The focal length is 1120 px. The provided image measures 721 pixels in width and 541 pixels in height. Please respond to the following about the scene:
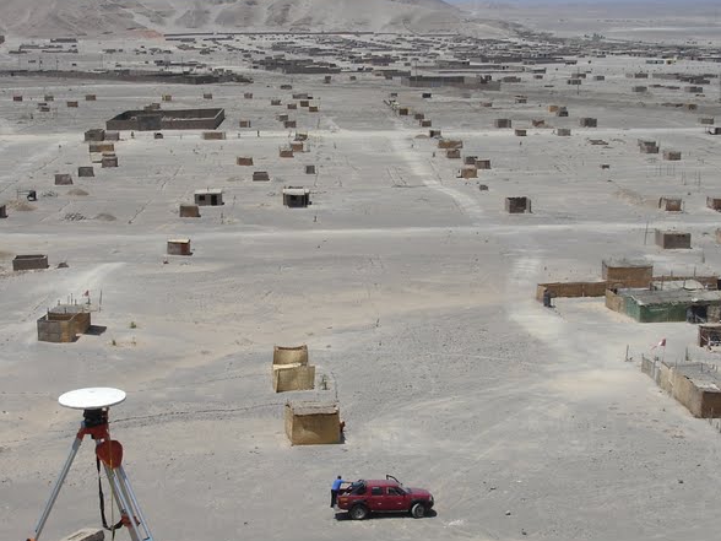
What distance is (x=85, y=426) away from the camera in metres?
7.11

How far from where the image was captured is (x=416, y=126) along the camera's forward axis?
67676mm

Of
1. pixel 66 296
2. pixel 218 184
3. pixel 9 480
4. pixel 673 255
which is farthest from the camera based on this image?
pixel 218 184

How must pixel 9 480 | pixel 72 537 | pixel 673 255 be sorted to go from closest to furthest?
1. pixel 72 537
2. pixel 9 480
3. pixel 673 255

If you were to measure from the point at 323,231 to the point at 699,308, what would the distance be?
14998 mm

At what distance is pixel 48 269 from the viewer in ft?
103

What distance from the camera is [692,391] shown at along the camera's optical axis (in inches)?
776

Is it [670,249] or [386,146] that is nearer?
[670,249]

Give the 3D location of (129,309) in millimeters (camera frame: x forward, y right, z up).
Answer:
(27081, -5636, -955)

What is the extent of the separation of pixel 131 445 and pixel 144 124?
156 ft

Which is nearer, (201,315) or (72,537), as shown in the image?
(72,537)

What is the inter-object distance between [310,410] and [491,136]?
4656cm

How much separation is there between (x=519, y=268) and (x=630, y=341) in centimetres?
809

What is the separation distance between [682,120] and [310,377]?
57.2 m

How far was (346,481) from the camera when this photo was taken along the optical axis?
16100mm

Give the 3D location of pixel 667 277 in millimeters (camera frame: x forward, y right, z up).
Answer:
(29627, 8002, -205)

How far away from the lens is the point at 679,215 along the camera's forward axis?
41.4 meters

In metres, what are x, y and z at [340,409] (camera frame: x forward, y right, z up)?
(19.86, -0.36, -2.47)

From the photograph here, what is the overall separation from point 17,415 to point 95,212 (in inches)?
861

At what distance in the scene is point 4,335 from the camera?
81.0ft

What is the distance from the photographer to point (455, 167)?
2060 inches

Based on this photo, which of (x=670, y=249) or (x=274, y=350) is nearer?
(x=274, y=350)

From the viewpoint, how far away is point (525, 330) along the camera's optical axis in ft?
84.1
